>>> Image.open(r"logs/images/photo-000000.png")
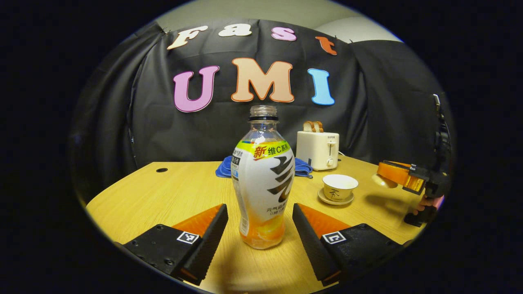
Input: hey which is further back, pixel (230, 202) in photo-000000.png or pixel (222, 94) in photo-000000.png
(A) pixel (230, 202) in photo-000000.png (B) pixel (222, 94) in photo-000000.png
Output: (B) pixel (222, 94) in photo-000000.png
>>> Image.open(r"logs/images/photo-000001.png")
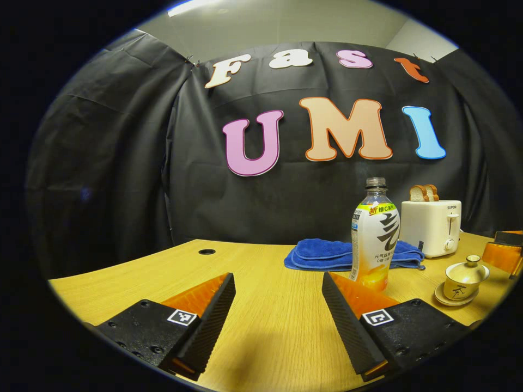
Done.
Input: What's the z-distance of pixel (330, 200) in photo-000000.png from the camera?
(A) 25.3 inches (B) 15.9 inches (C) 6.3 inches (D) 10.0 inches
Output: (D) 10.0 inches
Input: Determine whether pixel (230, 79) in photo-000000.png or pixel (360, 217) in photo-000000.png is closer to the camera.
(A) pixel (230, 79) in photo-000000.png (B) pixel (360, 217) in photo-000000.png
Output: (B) pixel (360, 217) in photo-000000.png
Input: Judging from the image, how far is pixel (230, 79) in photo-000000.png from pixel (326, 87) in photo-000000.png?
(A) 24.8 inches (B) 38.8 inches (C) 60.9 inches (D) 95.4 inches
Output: (A) 24.8 inches
